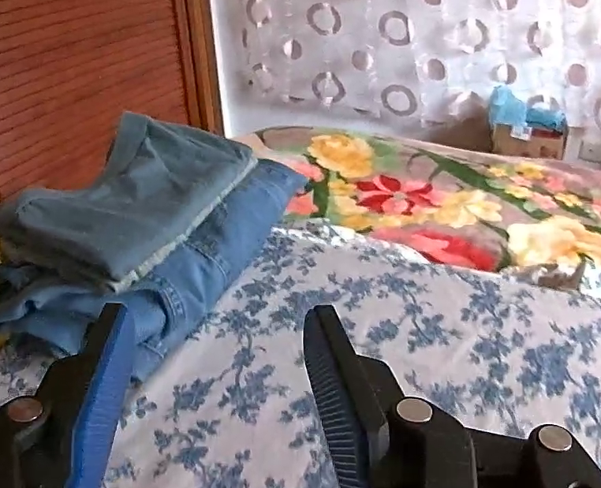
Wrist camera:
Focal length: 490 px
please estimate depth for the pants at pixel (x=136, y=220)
Roughly 0.344 m from the viewpoint.
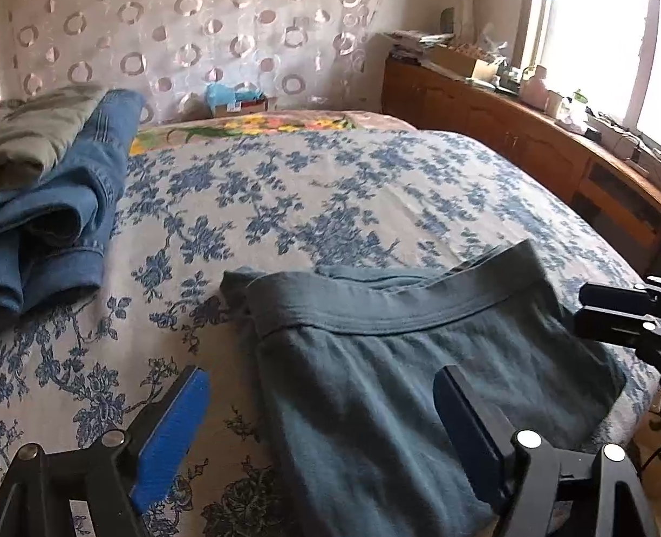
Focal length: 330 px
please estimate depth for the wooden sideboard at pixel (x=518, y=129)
Roughly 1.225 m from the viewpoint.
